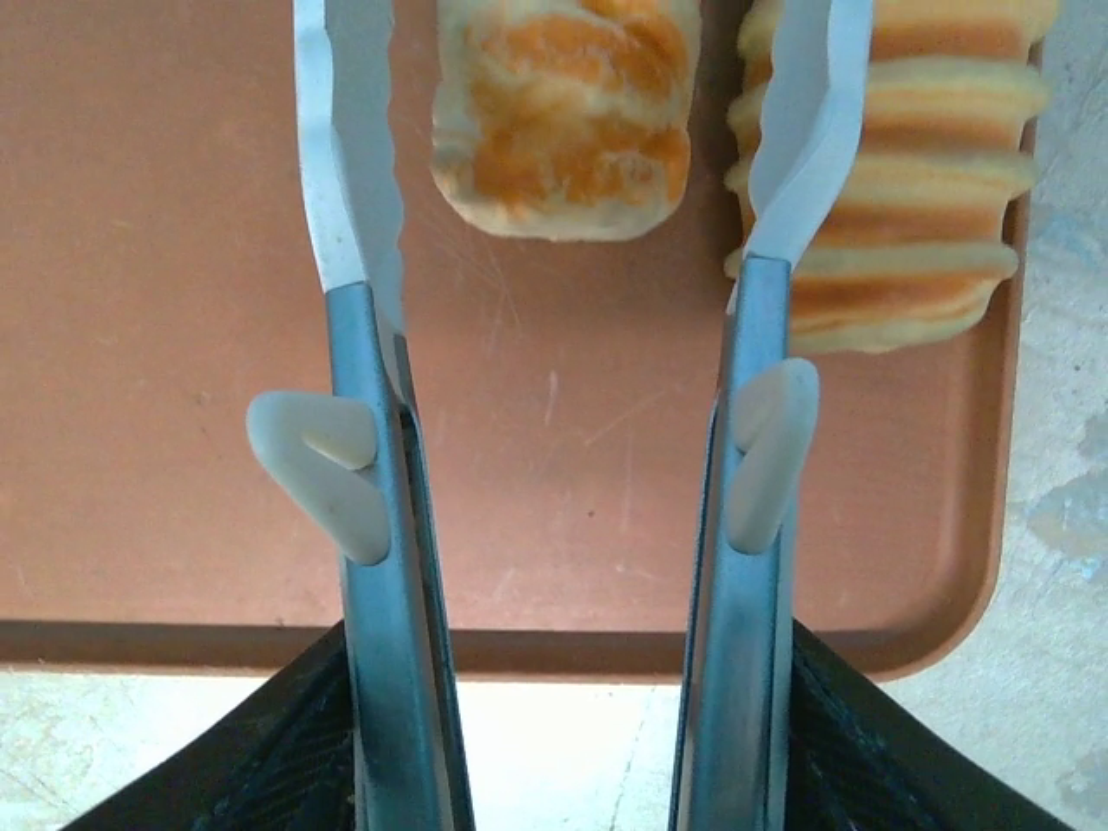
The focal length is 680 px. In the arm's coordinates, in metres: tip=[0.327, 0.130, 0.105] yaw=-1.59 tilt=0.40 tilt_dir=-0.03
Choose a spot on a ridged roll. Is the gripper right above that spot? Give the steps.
Ridged roll: pixel (901, 191)
Spot straight below the gripper: (565, 502)
Offset right in the image ~ 0.073 m
Offset up in the image ~ 0.074 m
Image right, in the arm's axes = (cos(yaw), sin(yaw)) = (cos(-1.59), sin(-1.59)) = (-0.019, -1.000)
Image up, in the arm's axes = (-sin(yaw), cos(yaw)) = (1.000, -0.019)
Move = offset right * image right + offset up * image up = 0.073 * (-0.019, -1.000) + 0.074 * (1.000, -0.019) = (0.073, -0.074) m
Target = tip + move = (0.327, 0.130) + (0.073, -0.074) = (0.400, 0.056) m
Length of the move = sqrt(0.073**2 + (-0.074)**2) = 0.104 m
Lined up (within 0.02 m)? 0.104 >= 0.02, so no
